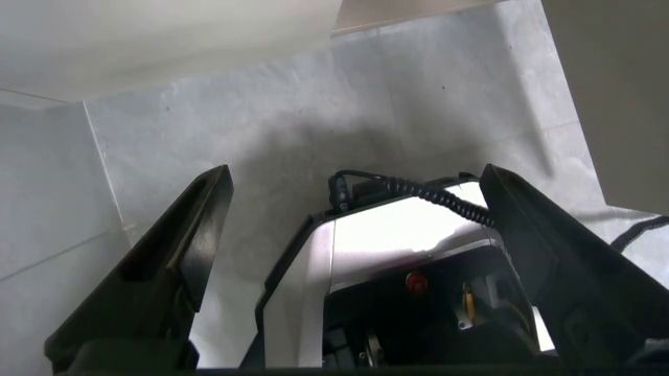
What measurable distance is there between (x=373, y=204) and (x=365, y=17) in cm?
31.2

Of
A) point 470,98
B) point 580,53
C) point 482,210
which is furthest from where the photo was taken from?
point 470,98

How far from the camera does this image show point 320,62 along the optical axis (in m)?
0.66

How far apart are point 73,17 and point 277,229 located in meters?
0.50

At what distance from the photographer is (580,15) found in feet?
1.72

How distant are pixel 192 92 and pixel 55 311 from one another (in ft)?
1.36

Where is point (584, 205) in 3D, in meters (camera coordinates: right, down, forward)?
(0.577, 0.027, 0.777)

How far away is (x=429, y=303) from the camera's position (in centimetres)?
50.5

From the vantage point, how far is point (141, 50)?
0.34 m

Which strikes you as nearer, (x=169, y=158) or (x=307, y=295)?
(x=307, y=295)

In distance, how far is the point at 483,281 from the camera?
1.988 feet

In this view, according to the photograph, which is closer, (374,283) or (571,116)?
(374,283)

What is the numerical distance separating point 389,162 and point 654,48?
0.42 metres

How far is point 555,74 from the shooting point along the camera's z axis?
0.72 m

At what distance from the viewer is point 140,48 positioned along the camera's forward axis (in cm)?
33.3

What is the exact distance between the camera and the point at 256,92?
2.131 ft

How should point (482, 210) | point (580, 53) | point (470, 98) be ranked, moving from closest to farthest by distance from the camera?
1. point (482, 210)
2. point (580, 53)
3. point (470, 98)

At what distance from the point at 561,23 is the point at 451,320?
1.728 ft

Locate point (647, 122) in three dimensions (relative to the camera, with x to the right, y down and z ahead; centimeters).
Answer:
(46.5, -10.5, 50.0)

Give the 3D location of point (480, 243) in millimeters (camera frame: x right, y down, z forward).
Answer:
(208, 72, 484)

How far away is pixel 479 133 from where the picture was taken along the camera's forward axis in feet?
2.37

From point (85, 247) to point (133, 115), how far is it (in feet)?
0.81

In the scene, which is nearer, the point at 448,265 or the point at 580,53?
the point at 448,265
